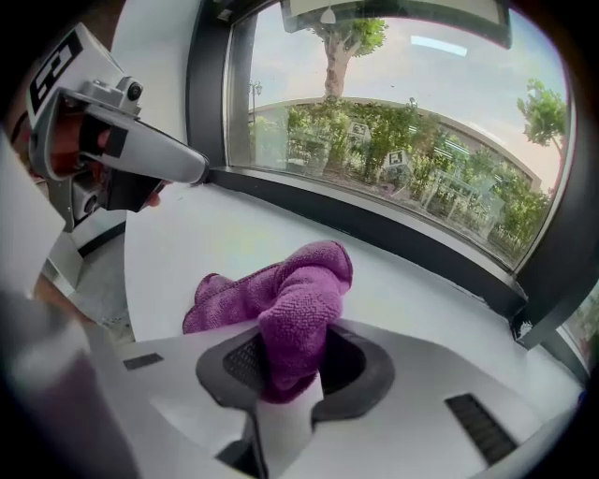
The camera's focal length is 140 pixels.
The frame rail seen at column 374, row 224 has a depth from the camera of 0.194 m.
The camera is separated from point column 232, row 181 by 0.361 m.
Point column 356, row 309 lies at roughly 0.130 m from the camera.
